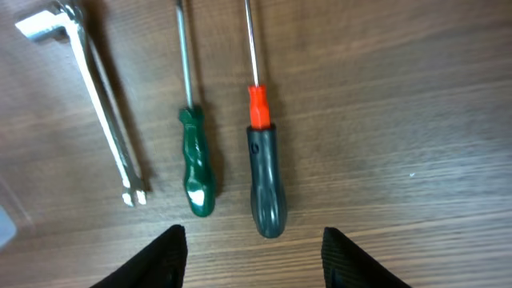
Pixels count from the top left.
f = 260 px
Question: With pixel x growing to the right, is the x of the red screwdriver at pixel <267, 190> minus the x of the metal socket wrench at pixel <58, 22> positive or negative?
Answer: Positive.

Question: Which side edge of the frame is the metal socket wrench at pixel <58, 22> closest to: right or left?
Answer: Left.

